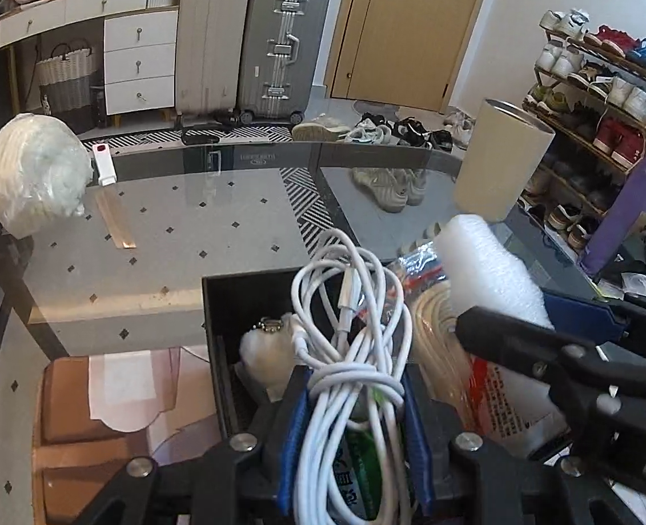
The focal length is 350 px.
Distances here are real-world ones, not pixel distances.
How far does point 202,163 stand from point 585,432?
1.331ft

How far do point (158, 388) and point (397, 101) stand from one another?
237.3 cm

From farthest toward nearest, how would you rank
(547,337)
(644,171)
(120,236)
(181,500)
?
(644,171)
(120,236)
(547,337)
(181,500)

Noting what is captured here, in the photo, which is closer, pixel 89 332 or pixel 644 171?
pixel 89 332

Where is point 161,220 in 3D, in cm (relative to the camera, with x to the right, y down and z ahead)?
(-14.4, -3.9, 28.8)

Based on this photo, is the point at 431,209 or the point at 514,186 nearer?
the point at 514,186

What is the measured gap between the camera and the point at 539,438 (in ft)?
0.360

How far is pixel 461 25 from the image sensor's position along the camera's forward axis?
180.1cm

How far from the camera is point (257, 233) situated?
29.8 centimetres

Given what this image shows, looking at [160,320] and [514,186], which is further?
[514,186]

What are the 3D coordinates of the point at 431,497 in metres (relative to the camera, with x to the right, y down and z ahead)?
(0.022, 0.050, 0.060)

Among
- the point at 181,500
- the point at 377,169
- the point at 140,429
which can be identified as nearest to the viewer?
the point at 181,500

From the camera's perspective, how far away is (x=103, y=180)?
30.8 cm

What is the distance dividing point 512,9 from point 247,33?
161.6 cm

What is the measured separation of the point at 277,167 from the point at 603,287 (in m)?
0.638

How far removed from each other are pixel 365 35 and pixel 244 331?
2144 mm

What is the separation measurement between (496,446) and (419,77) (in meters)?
2.439

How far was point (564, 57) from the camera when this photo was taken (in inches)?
41.54

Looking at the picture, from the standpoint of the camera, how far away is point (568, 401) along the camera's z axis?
74 mm

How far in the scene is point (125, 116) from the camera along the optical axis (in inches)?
54.35

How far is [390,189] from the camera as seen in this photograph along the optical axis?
405 mm

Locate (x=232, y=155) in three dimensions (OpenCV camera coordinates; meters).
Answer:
(-0.107, -0.124, 0.387)

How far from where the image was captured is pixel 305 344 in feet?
0.395
